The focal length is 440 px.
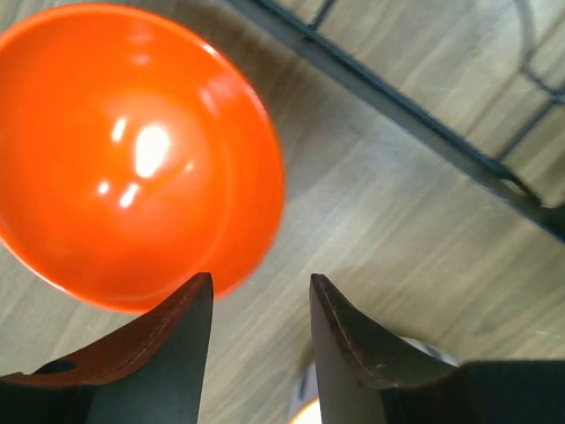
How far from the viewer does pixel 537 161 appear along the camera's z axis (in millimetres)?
198

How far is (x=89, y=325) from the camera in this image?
9.98 inches

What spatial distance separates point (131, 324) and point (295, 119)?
125mm

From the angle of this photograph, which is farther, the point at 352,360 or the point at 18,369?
the point at 18,369

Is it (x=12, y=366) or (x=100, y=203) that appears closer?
(x=100, y=203)

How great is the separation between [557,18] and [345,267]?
0.455 feet

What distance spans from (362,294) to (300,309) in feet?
0.114

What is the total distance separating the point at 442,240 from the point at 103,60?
17.0 cm

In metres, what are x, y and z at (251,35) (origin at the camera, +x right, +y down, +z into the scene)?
(-0.013, -0.072, 0.182)

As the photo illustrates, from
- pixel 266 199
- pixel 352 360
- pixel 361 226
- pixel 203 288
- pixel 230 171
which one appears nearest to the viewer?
pixel 352 360

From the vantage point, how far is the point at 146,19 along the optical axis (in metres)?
0.135

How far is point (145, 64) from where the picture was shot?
0.542 ft

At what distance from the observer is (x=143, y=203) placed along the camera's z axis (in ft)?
0.639

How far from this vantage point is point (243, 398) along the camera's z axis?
27.3cm

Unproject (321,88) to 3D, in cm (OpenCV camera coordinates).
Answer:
(1.7, -5.3, 19.0)

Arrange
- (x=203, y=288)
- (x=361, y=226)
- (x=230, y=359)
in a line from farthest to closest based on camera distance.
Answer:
(x=230, y=359) → (x=361, y=226) → (x=203, y=288)

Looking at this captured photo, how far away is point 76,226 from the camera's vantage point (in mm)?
183

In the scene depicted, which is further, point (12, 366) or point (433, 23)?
point (12, 366)

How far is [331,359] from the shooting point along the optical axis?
8.5 cm

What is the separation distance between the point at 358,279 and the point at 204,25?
0.464 ft

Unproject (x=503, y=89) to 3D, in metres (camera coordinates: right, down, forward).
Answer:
(0.093, -0.051, 0.185)

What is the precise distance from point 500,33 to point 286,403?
9.07 inches

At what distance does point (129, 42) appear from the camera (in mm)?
153
